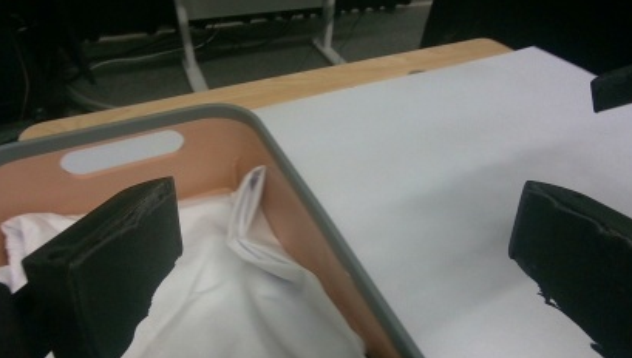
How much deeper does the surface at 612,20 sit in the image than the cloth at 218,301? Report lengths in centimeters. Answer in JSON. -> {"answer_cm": 67.3}
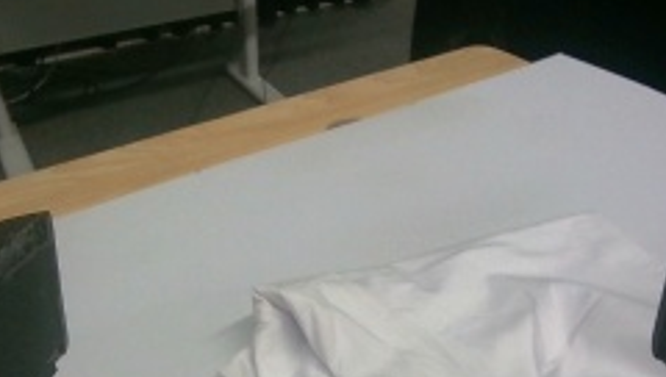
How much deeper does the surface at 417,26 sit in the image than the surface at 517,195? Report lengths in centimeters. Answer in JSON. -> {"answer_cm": 120.1}
